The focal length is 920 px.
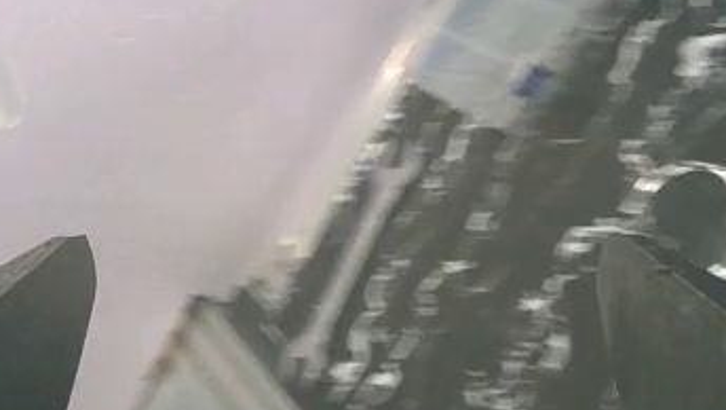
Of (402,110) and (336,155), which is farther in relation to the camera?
(336,155)

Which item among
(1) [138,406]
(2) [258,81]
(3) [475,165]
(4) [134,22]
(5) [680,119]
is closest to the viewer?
(5) [680,119]

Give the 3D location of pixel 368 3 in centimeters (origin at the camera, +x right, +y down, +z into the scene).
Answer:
(0.5, -19.8, 88.5)

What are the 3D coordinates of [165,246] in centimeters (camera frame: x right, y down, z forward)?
(-18.8, 3.8, 87.5)

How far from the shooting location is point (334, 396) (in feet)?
2.422

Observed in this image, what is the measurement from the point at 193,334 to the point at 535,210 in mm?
401

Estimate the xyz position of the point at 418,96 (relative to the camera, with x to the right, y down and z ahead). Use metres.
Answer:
(0.049, -0.095, 0.795)

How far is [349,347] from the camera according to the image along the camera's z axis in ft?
2.456

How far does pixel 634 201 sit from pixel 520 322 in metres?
0.113

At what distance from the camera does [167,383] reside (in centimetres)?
91.1

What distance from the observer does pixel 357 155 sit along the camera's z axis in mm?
827

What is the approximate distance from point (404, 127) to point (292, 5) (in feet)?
0.536

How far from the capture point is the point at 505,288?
25.84 inches

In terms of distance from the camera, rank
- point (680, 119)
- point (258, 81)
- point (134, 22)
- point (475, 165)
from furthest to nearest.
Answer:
point (258, 81), point (134, 22), point (475, 165), point (680, 119)

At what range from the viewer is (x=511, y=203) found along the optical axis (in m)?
0.679

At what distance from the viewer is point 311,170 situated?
886 mm

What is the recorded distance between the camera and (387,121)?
814mm

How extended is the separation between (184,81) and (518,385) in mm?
401

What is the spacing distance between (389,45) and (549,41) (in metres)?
0.282

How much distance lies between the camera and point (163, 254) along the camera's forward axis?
2.877 ft

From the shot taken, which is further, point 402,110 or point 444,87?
point 402,110

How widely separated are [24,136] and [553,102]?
432 millimetres
